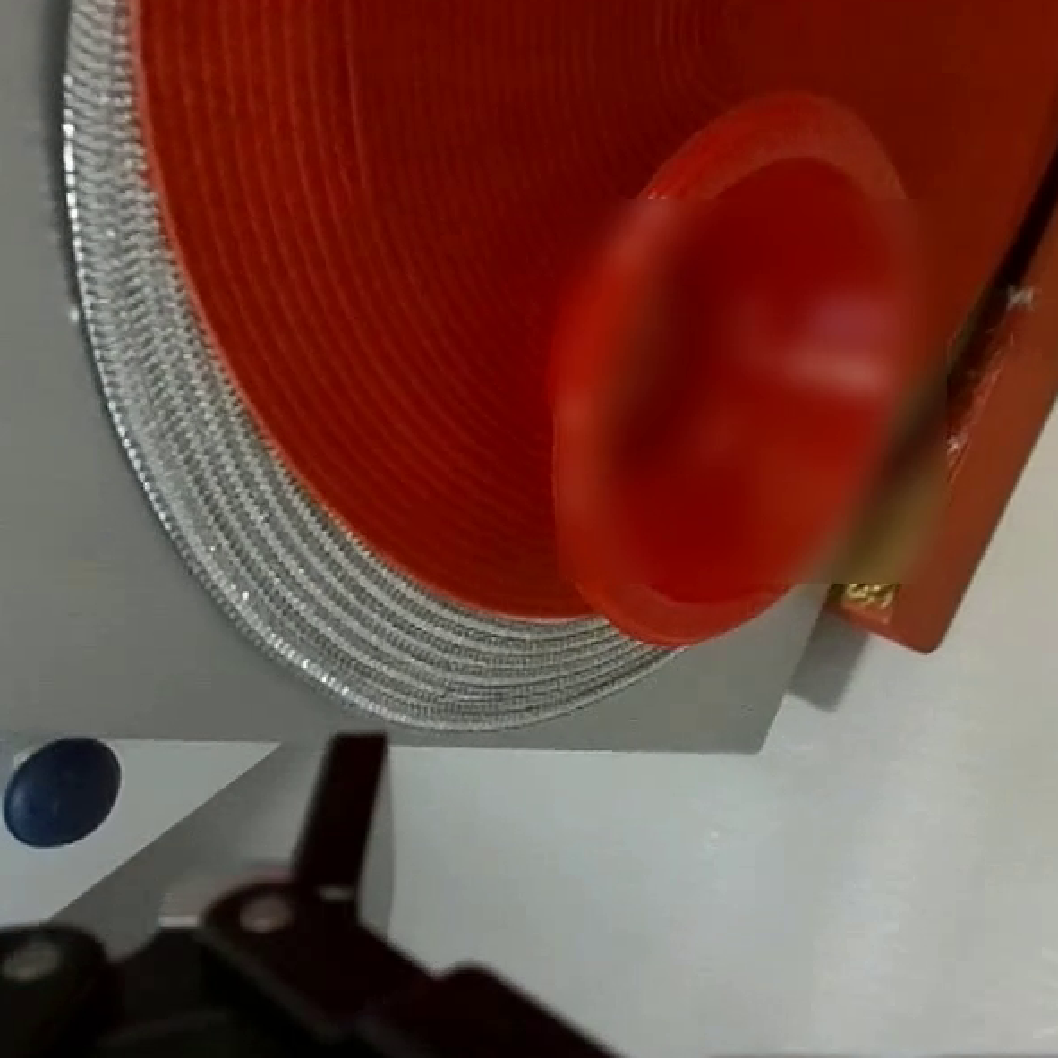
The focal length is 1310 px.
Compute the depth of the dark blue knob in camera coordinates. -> roughly 644 mm
